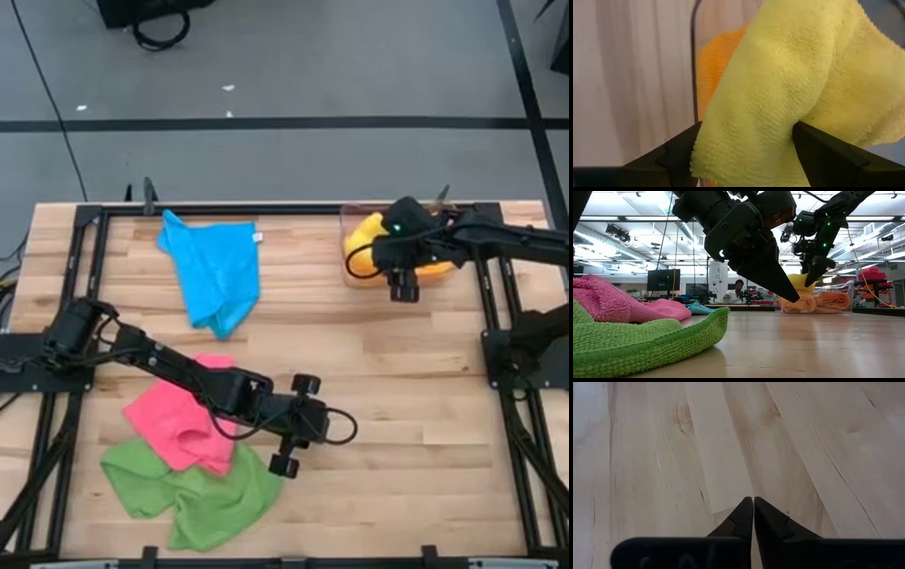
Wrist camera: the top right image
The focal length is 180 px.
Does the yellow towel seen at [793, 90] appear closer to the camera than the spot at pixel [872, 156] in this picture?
No

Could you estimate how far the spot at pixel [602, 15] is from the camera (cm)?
It's about 16.6 centimeters away.

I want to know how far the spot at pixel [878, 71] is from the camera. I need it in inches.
I'd estimate 4.3 inches.

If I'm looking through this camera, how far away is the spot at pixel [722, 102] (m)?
0.089 meters.

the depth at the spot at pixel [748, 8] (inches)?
The depth is 8.5 inches.

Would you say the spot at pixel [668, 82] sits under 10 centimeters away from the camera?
No

